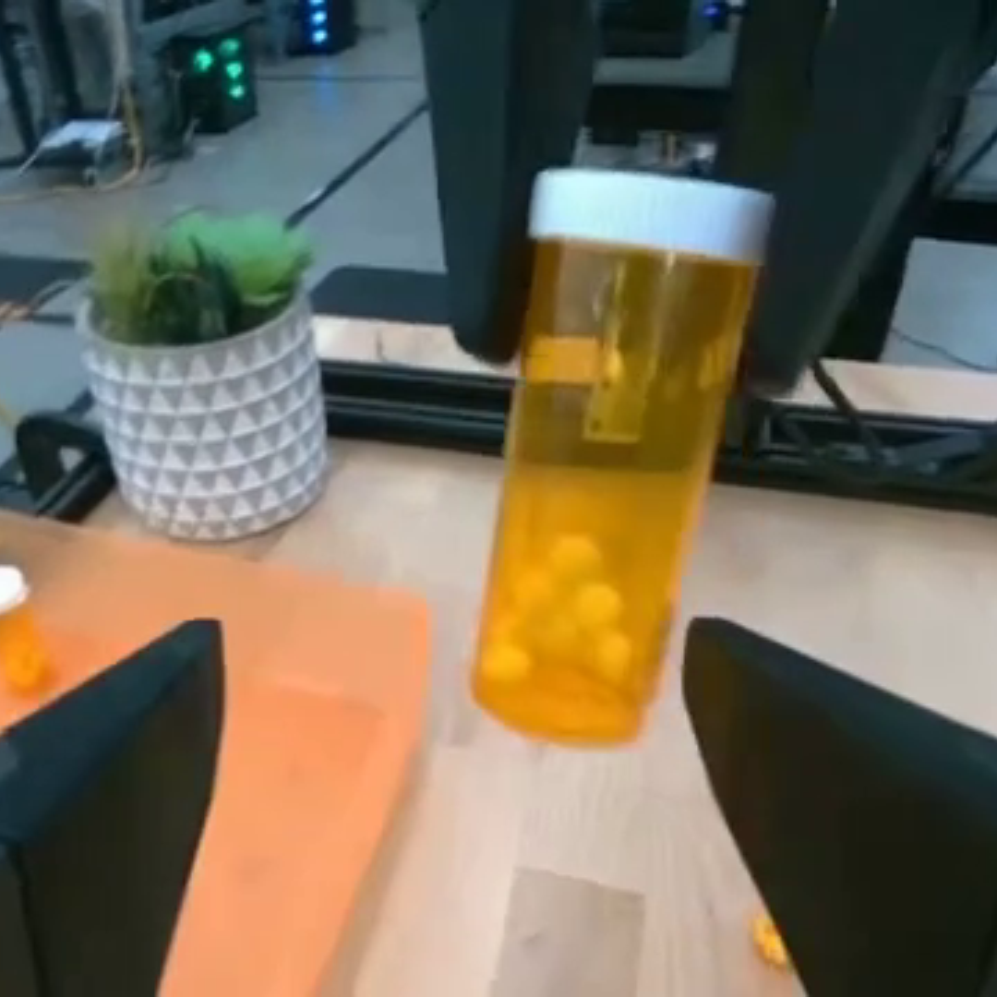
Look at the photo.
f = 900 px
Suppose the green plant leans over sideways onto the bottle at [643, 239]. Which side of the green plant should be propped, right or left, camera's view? right
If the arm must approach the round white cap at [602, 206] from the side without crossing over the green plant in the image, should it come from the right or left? right
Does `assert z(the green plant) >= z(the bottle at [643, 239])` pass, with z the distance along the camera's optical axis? yes
